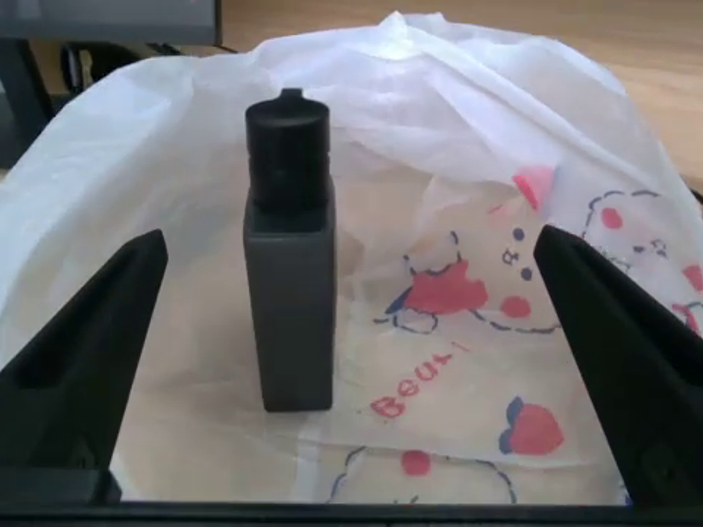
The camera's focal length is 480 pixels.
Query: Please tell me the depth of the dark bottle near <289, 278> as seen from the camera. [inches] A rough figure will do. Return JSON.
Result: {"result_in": 7}
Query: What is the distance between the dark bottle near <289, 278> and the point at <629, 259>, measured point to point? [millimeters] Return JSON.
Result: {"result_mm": 162}
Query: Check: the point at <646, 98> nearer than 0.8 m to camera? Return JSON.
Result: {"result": true}
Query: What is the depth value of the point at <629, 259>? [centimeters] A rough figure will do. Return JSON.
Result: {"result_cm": 23}
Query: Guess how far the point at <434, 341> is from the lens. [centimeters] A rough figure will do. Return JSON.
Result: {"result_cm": 26}
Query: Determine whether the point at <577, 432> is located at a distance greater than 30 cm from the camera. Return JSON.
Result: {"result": false}
